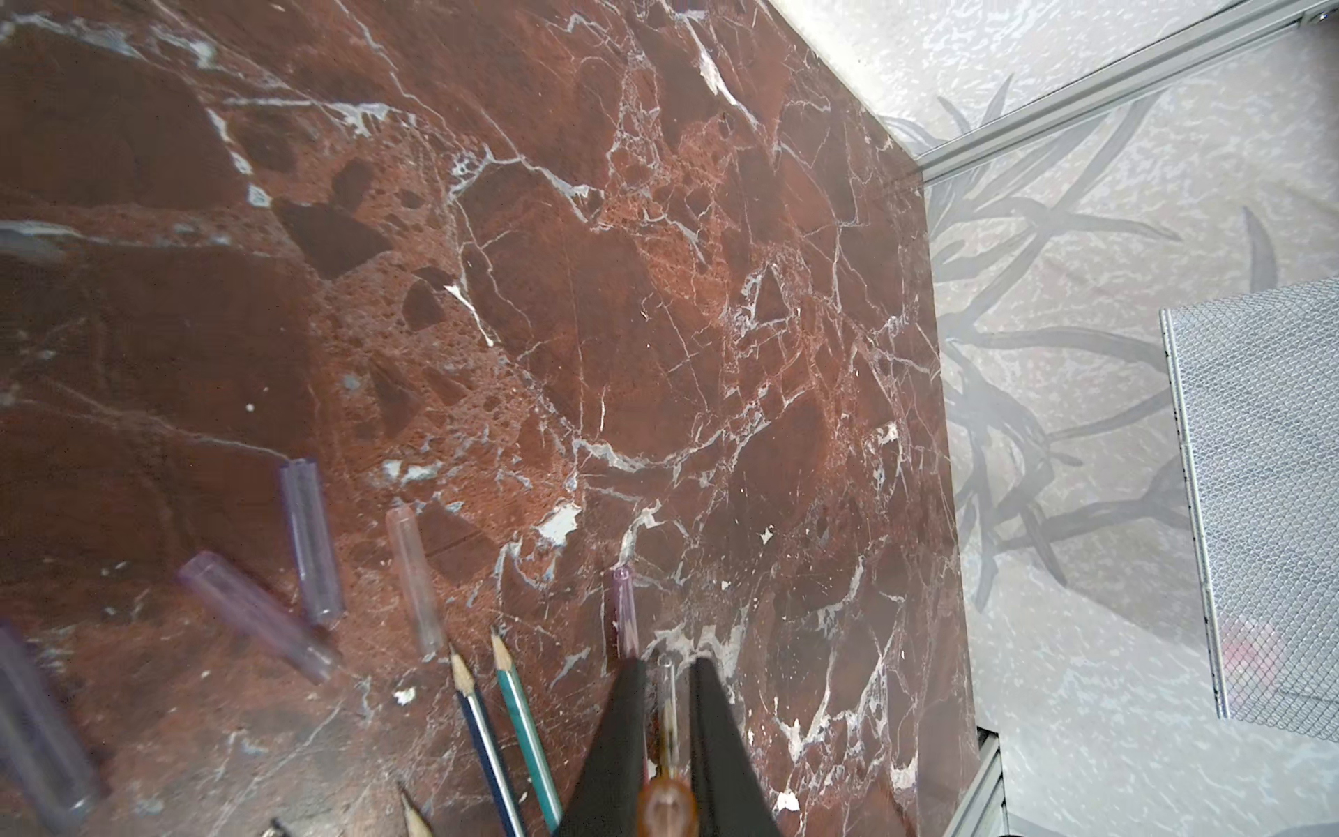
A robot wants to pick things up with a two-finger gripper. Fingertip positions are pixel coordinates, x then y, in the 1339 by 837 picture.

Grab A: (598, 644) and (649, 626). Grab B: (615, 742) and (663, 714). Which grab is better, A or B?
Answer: A

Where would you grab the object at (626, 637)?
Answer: [[582, 617], [663, 609]]

